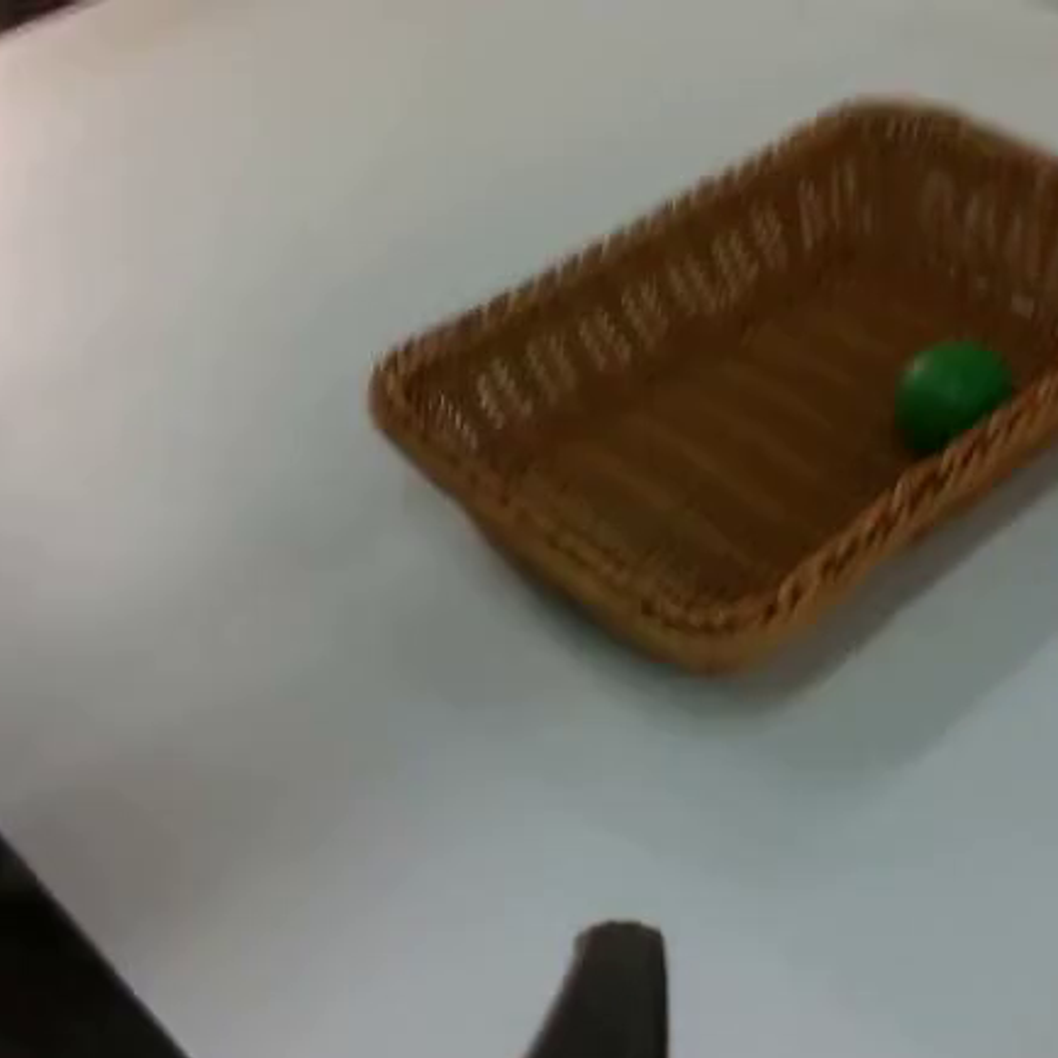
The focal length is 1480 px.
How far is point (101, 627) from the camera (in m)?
0.546
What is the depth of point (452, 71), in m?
0.828
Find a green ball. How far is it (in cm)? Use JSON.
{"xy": [954, 383], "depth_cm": 53.8}
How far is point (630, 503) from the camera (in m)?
0.562
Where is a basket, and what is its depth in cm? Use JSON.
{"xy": [656, 420], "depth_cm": 59.4}
